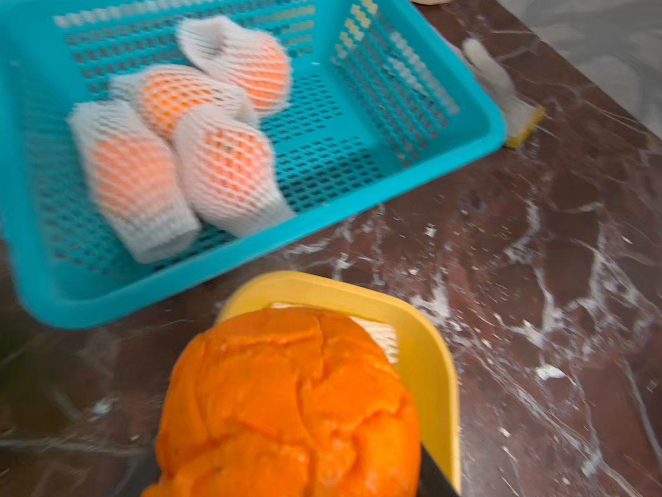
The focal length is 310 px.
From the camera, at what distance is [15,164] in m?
0.160

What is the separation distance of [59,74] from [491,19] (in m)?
0.610

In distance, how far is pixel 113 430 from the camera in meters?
0.208

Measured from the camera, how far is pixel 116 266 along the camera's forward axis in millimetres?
220

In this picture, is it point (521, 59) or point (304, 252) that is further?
point (521, 59)

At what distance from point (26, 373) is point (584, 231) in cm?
56.1

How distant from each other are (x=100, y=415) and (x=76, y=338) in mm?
59

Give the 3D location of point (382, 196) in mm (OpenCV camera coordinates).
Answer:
(33, -32, 213)

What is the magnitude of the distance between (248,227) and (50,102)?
203 millimetres

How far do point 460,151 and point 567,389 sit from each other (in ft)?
0.761

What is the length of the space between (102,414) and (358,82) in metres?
0.388

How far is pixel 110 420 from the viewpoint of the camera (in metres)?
0.210

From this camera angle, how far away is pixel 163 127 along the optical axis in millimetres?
249

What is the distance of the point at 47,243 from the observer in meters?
0.156

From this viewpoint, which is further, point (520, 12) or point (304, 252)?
point (520, 12)

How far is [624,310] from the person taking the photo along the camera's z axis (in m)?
0.369

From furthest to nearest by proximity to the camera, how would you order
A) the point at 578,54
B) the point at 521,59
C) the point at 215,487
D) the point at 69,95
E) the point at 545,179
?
the point at 578,54 > the point at 521,59 > the point at 545,179 > the point at 69,95 > the point at 215,487

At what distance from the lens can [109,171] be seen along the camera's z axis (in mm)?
206

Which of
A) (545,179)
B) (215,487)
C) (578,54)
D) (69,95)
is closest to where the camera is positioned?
(215,487)

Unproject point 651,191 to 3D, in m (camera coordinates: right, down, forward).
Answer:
(0.403, -0.069, 0.455)

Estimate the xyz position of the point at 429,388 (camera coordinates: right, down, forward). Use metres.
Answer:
(0.067, 0.092, 0.231)

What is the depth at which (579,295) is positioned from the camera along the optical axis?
1.190ft

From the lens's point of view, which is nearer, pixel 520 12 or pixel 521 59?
pixel 521 59
